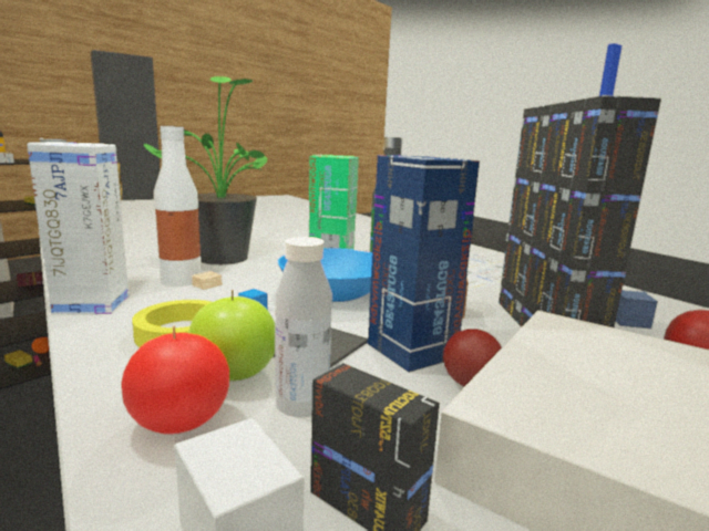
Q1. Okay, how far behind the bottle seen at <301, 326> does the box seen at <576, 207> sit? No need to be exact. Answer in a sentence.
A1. It's 10 centimetres deeper.

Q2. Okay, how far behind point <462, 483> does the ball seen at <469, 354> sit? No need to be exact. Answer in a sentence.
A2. It's 11 centimetres deeper.

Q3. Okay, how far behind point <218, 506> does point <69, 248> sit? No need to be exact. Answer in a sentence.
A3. It's 33 centimetres deeper.

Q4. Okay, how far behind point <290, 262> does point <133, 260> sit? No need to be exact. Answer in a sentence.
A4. It's 46 centimetres deeper.

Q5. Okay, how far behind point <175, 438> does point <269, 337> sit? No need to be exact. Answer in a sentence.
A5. It's 7 centimetres deeper.

